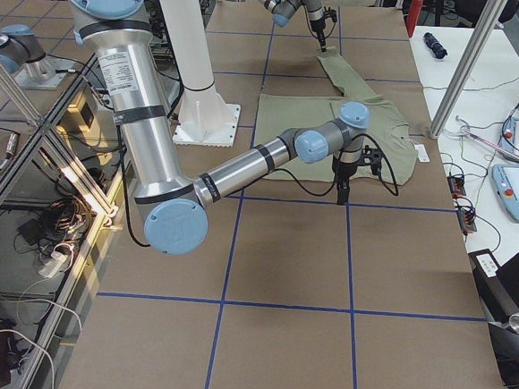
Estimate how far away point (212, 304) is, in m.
1.015
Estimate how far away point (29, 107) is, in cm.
147.1
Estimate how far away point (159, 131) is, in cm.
60.4
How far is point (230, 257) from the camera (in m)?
1.107
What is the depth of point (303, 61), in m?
1.786
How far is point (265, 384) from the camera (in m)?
0.892
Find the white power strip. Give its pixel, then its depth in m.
(55, 259), 1.852 m
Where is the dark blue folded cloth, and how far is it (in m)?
(435, 46), 2.001 m
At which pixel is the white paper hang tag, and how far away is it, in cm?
(422, 154), 138.7 cm
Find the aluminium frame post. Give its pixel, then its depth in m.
(480, 38), 1.075 m
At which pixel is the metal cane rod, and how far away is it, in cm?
(463, 128), 162.5 cm
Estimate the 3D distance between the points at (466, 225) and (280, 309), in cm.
79.2
